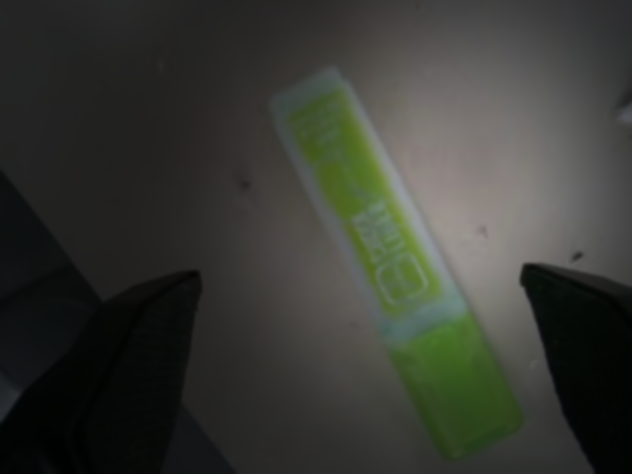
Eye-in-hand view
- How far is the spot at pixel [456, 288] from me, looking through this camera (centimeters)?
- 13.4 centimetres
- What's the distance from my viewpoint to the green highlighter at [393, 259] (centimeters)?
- 13.5 centimetres
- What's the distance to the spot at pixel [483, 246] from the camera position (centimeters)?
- 13.4 centimetres
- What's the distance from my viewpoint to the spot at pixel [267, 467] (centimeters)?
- 14.0 centimetres
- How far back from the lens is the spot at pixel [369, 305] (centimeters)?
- 13.6 centimetres
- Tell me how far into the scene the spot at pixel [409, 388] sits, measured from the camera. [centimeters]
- 13.4 centimetres
